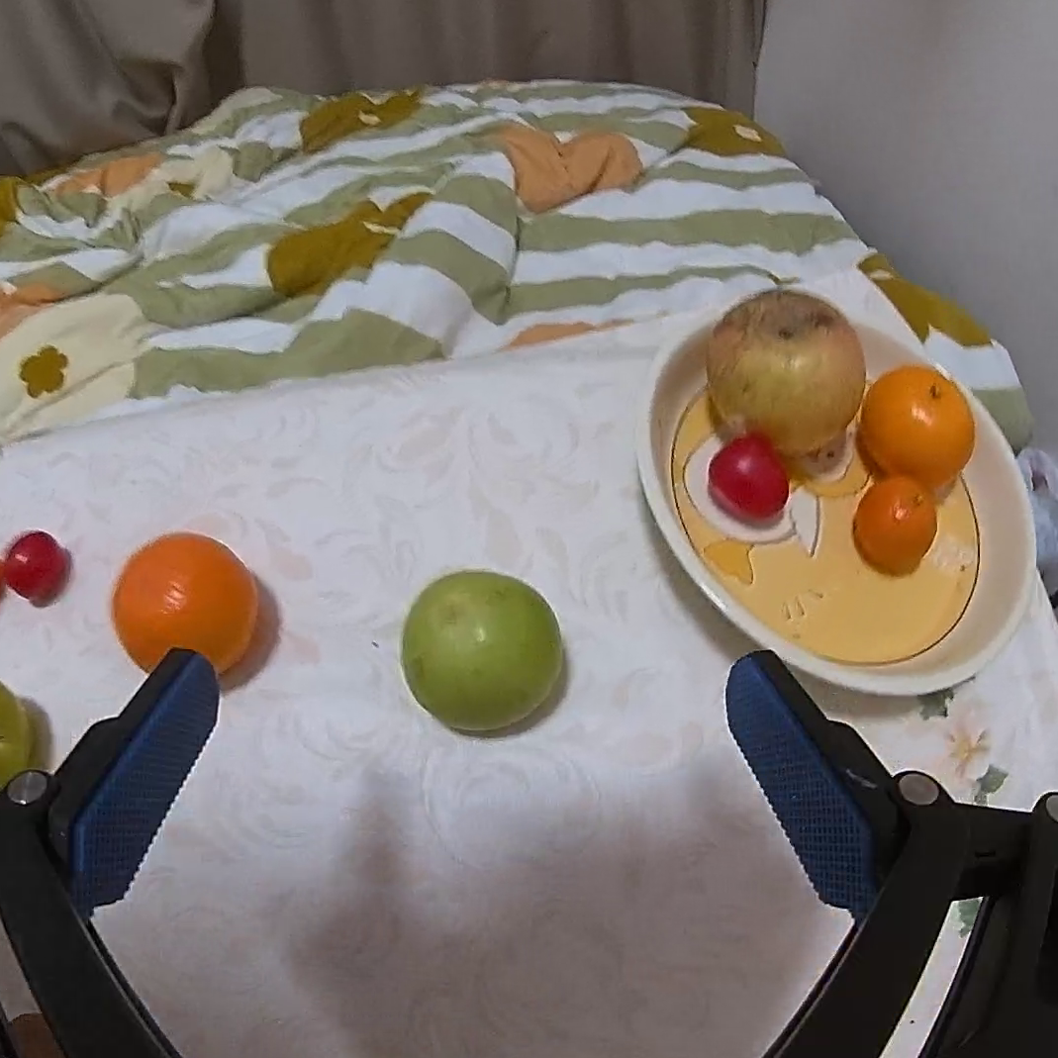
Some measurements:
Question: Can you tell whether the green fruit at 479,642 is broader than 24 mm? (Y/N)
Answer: Y

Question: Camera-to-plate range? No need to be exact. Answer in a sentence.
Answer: It's roughly 215 mm from the lens.

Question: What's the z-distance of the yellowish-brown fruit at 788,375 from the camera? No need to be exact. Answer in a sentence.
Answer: I'd say 205 mm.

